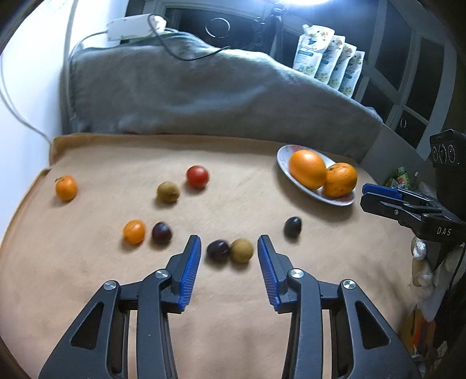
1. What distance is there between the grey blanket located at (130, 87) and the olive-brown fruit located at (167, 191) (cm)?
21.3 centimetres.
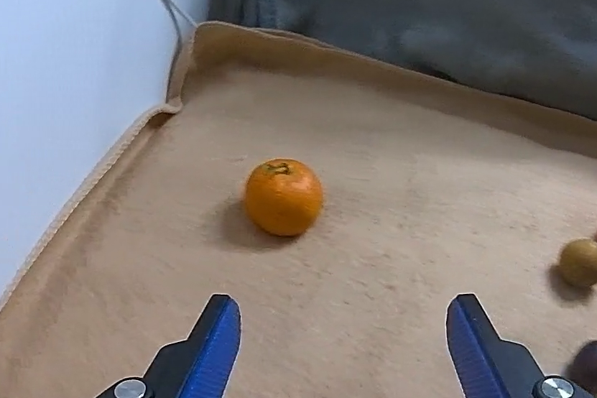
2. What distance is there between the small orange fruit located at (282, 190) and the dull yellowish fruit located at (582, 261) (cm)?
15.4 centimetres.
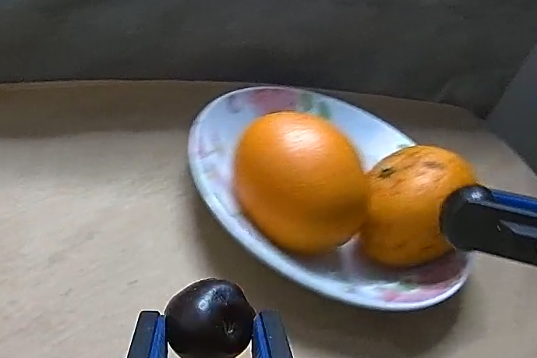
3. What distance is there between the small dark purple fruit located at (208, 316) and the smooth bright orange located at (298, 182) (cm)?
11.3 centimetres.
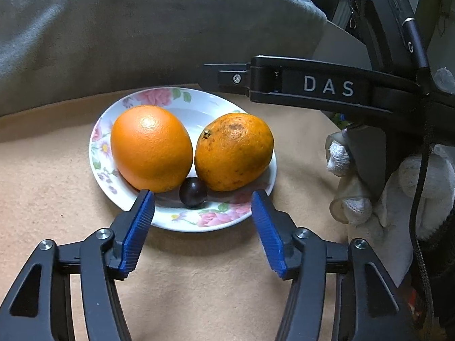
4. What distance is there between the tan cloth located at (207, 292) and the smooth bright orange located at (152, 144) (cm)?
11.7 centimetres.
